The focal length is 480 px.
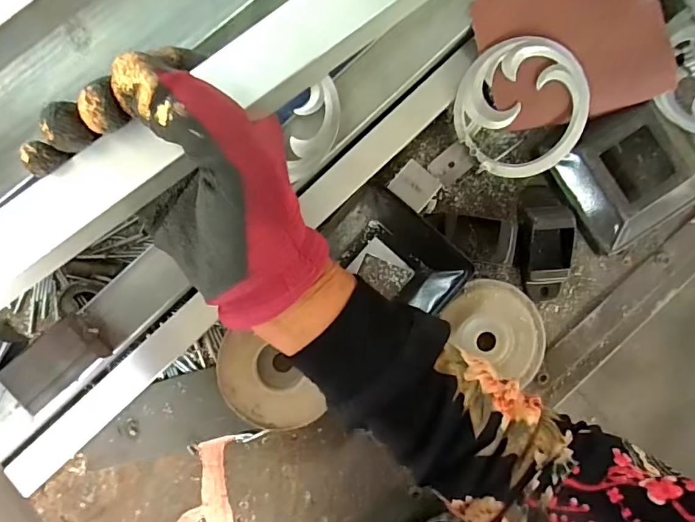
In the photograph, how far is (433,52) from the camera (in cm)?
34.4

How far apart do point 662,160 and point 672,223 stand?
53 millimetres

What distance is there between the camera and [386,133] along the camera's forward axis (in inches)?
14.38

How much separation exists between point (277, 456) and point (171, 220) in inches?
9.93

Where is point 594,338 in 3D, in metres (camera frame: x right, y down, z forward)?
(0.205, 0.065, 0.396)

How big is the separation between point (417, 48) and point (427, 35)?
0.037 ft

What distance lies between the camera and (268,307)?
0.219 m

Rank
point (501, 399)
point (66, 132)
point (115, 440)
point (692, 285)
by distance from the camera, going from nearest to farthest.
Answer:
point (66, 132) → point (501, 399) → point (115, 440) → point (692, 285)

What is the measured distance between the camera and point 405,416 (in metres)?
0.247

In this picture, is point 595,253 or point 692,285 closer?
point 595,253

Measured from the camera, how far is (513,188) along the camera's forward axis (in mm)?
395

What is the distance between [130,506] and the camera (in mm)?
391

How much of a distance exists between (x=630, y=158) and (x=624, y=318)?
0.135 metres

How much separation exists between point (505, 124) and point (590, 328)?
0.182 meters

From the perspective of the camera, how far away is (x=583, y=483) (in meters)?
0.231

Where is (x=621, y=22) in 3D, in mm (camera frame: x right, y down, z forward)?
(204, -178, 355)

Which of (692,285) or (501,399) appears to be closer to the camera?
(501,399)

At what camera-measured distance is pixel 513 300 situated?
1.242 ft

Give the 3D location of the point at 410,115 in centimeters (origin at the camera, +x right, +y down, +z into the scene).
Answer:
(4.8, -11.2, 36.5)

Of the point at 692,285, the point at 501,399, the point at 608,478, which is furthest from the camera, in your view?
the point at 692,285

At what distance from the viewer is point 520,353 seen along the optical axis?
1.243ft

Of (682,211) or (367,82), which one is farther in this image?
(682,211)

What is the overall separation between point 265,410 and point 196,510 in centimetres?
11.1
